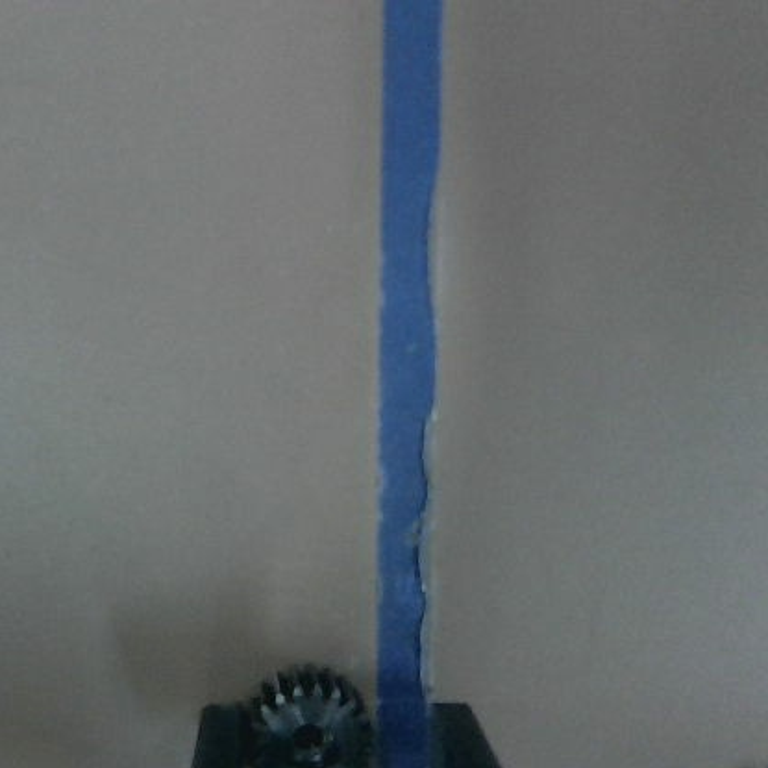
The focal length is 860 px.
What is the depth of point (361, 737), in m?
0.15
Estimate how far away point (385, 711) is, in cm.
15.8
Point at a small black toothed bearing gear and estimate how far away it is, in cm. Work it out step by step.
Pixel: (311, 730)
Edge pixels: (254, 739), (370, 730)
Size in the image = sqrt((370 - 254)**2 + (739 - 730)**2) = 116 px
True size ~ 2.1 cm
Distance from the camera = focal length * true size / size in the image = 860 * 2.1 / 116 = 15.6 cm
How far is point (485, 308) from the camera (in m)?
0.15
